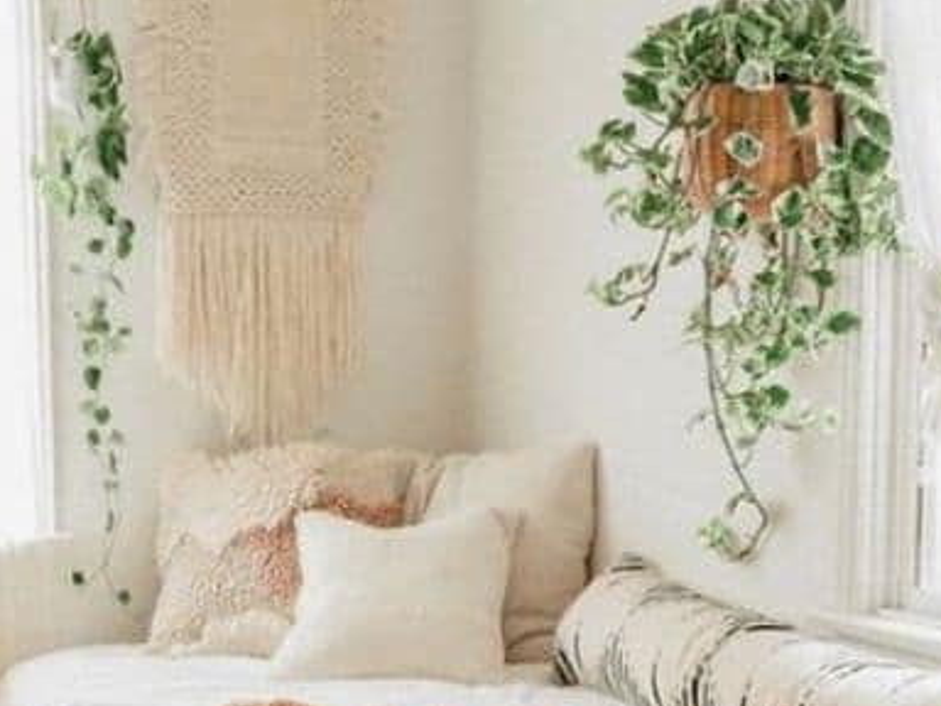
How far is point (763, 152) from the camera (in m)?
2.840
